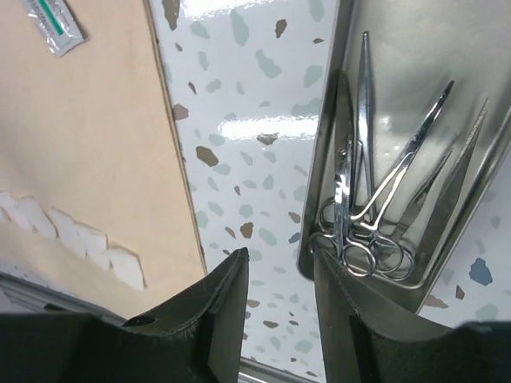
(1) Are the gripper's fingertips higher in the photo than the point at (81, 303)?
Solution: yes
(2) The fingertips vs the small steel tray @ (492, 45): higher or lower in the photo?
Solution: lower
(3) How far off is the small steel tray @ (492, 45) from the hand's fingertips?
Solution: 13.3 cm
